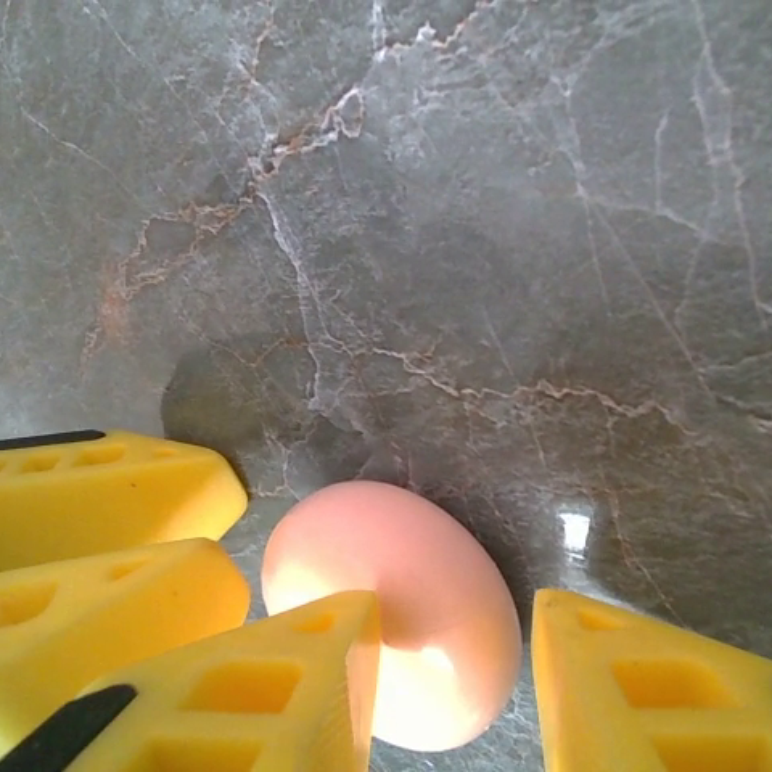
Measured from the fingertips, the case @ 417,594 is 7 mm away.
